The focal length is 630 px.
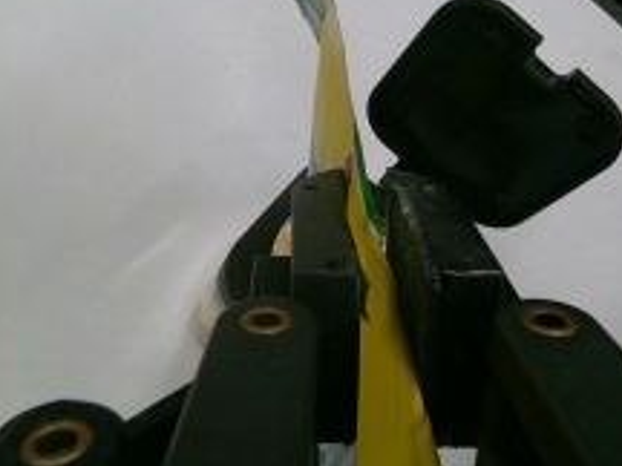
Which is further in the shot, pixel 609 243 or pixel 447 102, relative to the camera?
pixel 609 243

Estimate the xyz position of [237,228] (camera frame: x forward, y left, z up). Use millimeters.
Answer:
(308, 36, 2)

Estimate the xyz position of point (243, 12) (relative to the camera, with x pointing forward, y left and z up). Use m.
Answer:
(0.350, 0.038, 0.125)

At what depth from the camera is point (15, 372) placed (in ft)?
0.843

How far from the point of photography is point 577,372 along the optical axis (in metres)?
0.066

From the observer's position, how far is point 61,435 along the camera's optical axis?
0.062m

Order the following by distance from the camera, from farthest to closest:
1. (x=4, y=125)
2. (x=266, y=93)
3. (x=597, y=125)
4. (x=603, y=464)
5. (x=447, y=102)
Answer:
(x=266, y=93) > (x=4, y=125) > (x=447, y=102) > (x=597, y=125) > (x=603, y=464)

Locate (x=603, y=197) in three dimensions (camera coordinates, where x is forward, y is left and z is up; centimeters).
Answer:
(39.0, -18.2, 2.3)

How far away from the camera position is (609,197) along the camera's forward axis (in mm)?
391

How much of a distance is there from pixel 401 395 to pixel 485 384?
0.036 feet

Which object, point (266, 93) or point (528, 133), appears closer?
point (528, 133)

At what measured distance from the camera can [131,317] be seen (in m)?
0.279

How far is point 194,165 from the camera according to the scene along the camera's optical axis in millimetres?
312

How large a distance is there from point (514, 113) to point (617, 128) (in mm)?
31

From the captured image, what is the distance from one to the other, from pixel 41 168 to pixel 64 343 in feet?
0.270

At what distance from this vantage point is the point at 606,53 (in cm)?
43.4

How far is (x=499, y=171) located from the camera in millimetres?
220

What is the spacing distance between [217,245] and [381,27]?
0.177 metres

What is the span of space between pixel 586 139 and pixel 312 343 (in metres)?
0.156

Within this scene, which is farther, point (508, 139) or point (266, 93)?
point (266, 93)

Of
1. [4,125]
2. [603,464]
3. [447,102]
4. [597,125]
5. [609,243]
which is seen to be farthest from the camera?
[609,243]

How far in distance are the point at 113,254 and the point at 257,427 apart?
24.2cm

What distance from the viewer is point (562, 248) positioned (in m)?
0.367
